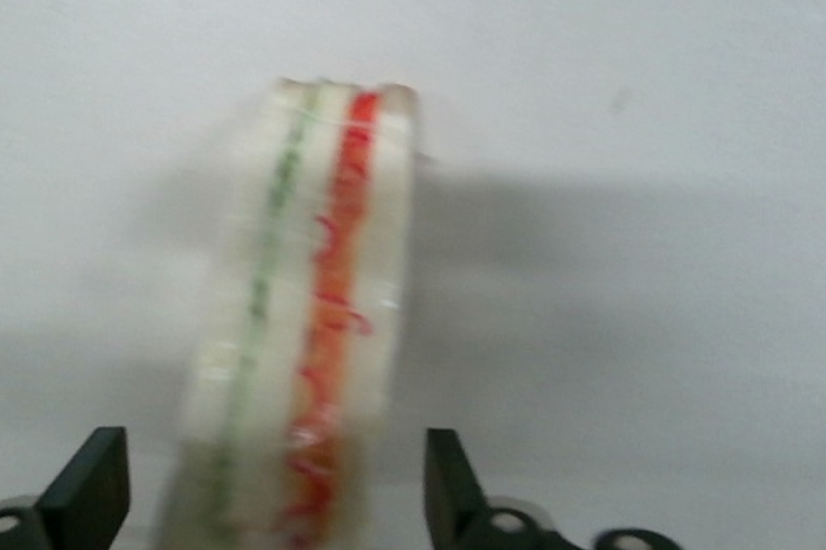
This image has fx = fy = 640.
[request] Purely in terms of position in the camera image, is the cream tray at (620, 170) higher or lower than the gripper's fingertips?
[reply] Higher
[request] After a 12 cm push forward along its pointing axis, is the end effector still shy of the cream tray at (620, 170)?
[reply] No
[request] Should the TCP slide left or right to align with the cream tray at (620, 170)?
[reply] right
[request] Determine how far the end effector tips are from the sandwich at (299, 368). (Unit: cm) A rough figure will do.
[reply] 2
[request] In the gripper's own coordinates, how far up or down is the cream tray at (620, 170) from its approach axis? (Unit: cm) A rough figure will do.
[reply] up 7
